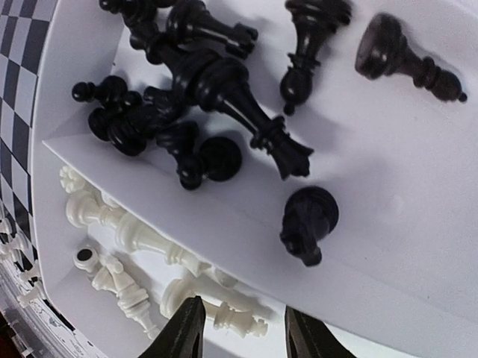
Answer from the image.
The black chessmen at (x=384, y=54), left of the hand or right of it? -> Right.
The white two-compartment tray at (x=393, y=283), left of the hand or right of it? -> Right.
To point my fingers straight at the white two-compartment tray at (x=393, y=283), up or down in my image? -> Up.
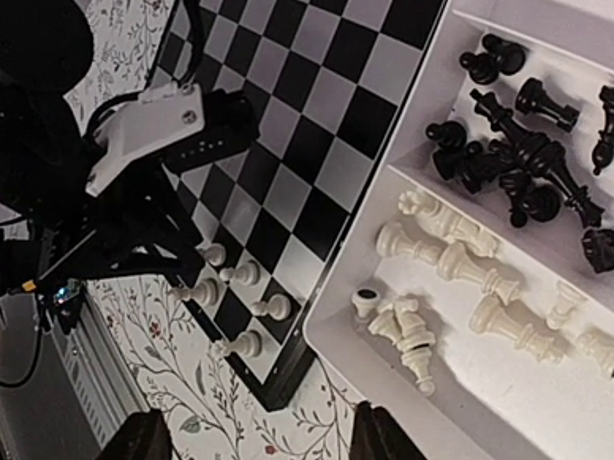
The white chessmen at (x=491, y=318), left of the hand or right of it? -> Right.
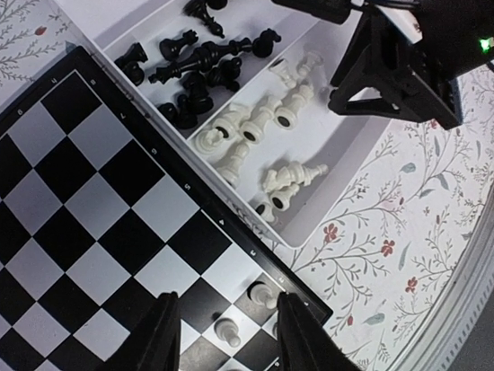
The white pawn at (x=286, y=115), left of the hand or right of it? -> Right.
